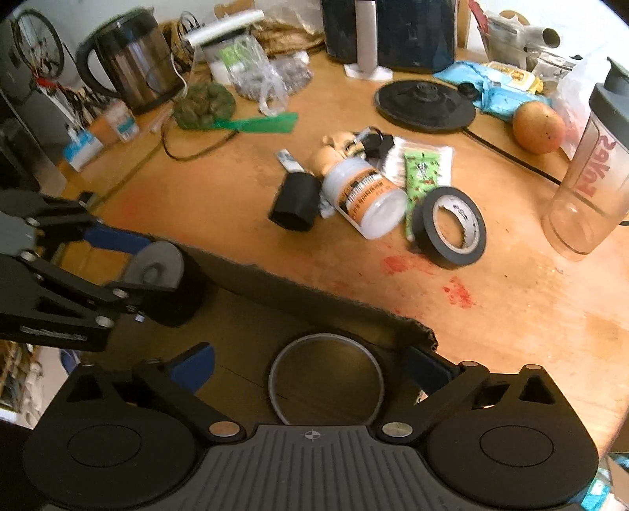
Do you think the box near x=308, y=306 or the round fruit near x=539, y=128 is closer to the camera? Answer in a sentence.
Checking the box near x=308, y=306 against the round fruit near x=539, y=128, the one with less depth is the box.
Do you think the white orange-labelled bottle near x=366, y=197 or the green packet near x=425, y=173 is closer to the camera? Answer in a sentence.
Checking the white orange-labelled bottle near x=366, y=197 against the green packet near x=425, y=173, the one with less depth is the white orange-labelled bottle.
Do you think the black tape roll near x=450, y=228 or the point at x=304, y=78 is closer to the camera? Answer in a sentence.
Checking the black tape roll near x=450, y=228 against the point at x=304, y=78, the one with less depth is the black tape roll near x=450, y=228.
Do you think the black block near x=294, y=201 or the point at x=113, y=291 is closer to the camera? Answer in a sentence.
Checking the black block near x=294, y=201 against the point at x=113, y=291, the one with less depth is the point at x=113, y=291.
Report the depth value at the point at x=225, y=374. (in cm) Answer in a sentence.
The camera is separated from the point at x=225, y=374 by 22.5 cm.
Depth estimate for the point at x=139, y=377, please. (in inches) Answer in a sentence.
The point at x=139, y=377 has a depth from the camera of 2.9 in.
